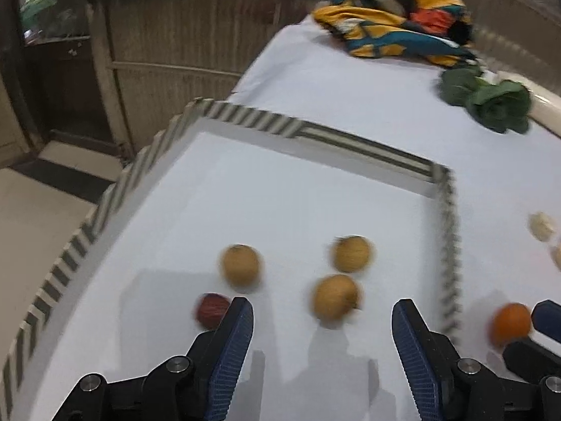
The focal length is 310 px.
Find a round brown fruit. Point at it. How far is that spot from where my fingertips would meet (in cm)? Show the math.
Where the fingertips would meet: at (321, 313), depth: about 13.1 cm
Round brown fruit: at (338, 293), depth: about 16.4 cm
Ahead = object depth - fingertip depth = 16.4 - 13.1 = 3.3 cm
Right of the fingertips: about 0.9 cm
Down from the fingertips: about -0.2 cm
Distance = sqrt(ahead^2 + right^2 + down^2) = sqrt(3.3^2 + 0.9^2 + (-0.2)^2) = 3.4 cm
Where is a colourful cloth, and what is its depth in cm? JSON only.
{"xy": [382, 12], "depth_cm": 39.7}
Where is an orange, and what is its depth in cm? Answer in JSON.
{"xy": [511, 322], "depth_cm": 17.2}
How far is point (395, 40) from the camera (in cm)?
40.1
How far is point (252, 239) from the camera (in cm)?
20.4
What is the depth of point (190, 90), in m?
0.803
